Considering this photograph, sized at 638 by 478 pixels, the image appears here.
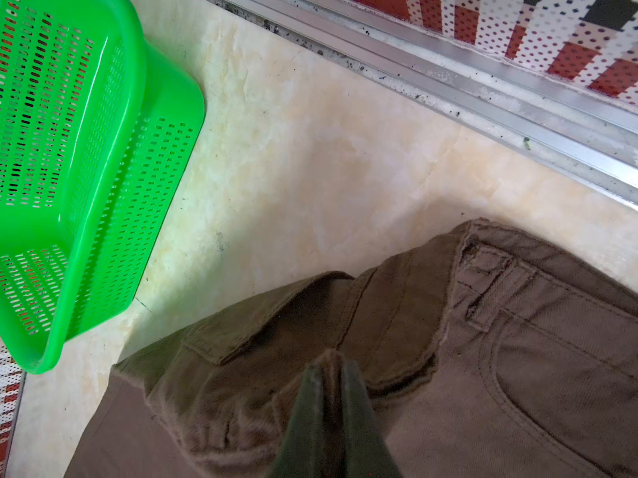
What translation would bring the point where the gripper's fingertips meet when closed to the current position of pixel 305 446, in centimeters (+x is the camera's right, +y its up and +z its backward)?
(-0.7, 0.6, 3.4)

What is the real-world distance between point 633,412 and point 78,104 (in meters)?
0.617

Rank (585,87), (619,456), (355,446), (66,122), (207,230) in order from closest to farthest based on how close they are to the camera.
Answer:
(355,446) → (619,456) → (585,87) → (207,230) → (66,122)

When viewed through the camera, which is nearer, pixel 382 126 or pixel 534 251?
pixel 534 251

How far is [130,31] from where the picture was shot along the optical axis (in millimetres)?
195

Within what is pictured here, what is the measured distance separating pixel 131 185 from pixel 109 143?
55mm

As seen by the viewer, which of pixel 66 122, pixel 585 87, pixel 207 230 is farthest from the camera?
pixel 66 122

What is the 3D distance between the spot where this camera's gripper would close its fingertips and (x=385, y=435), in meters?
0.034

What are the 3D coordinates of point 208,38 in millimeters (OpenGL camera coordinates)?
(-120, 202, -291)

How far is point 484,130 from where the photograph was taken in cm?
20.0

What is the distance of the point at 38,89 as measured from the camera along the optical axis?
0.342 metres

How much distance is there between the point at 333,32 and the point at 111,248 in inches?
11.84

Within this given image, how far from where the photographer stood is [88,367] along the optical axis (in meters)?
0.432

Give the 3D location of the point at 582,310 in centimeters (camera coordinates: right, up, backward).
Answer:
(16.5, -4.2, -16.3)

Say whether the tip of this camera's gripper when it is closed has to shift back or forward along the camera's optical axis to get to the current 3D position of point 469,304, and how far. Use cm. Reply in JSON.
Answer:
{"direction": "forward", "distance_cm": 9.2}

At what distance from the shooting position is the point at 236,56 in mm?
277

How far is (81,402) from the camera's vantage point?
0.448 m

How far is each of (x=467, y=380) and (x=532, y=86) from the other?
21.4 cm

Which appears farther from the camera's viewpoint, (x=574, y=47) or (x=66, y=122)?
(x=66, y=122)

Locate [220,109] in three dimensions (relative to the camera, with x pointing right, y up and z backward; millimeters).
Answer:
(-106, 130, -290)

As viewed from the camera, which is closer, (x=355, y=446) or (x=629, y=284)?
(x=355, y=446)

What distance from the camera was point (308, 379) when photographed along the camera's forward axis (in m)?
0.085

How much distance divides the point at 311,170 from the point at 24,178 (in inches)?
16.49

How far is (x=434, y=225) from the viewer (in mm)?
205

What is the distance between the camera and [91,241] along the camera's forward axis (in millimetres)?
246

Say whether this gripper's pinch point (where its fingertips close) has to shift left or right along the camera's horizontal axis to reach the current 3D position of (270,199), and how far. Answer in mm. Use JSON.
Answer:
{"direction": "left", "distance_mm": 52}

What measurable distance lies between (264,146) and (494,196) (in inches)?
8.06
